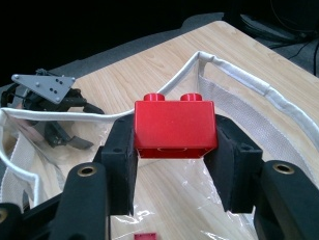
[request] The glossy red two-stud plastic brick at pixel [173, 125] — how wide is it in reality? (Unit: cm)
[reply] 3
[request] Depth to the glossy red two-stud plastic brick at pixel [173, 125], please. (Unit: cm)
[reply] 9
